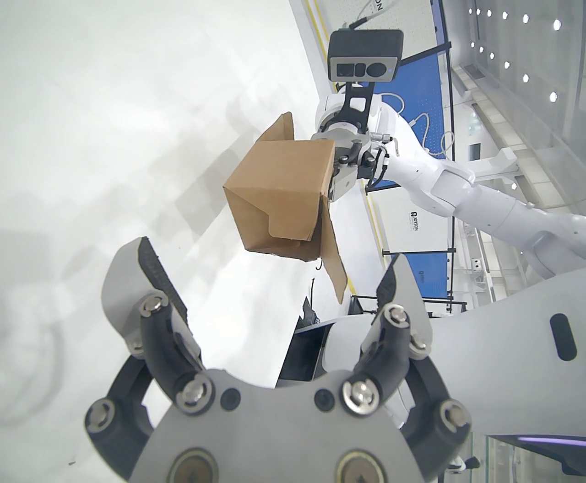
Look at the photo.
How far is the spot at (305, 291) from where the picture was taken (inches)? 19 inches
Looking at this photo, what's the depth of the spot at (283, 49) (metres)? 0.44 metres
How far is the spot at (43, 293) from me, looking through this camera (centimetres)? 14 centimetres
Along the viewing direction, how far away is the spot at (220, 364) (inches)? 11 inches
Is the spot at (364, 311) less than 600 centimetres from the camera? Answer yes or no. Yes
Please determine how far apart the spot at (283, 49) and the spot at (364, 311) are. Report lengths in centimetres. 273 centimetres
